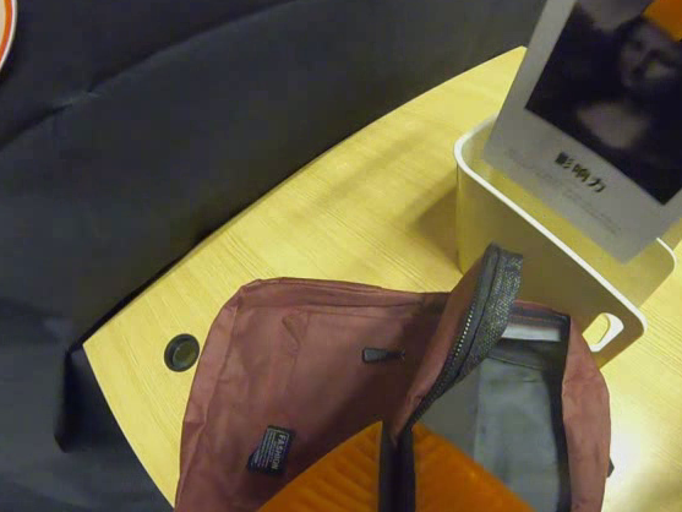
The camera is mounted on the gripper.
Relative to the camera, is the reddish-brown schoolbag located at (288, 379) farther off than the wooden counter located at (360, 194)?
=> No
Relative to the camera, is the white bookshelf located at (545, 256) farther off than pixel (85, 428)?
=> No
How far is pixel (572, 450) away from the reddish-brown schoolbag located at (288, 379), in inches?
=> roughly 10.2 in
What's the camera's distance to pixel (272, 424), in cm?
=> About 29.6 cm from the camera.
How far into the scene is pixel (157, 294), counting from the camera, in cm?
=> Maybe 50.5 cm.
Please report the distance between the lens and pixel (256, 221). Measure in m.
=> About 0.549 m from the camera.
